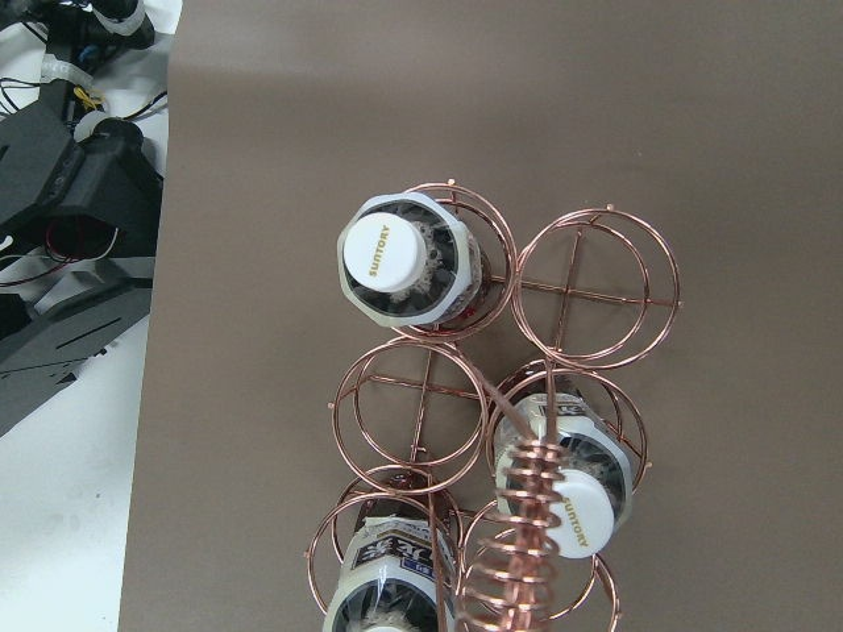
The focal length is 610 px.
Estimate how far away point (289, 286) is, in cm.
46.0
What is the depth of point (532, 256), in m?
0.45
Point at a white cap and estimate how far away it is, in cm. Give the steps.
Position in the image: (385, 250)
Edge pixels: (345, 237), (422, 268)
Size in the image = √((422 - 345)² + (268 - 237)²) = 83 px
Real size ≈ 3.6 cm
Depth = focal length × real size / size in the image = 610 × 3.6 / 83 = 26.5 cm
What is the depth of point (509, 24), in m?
0.44
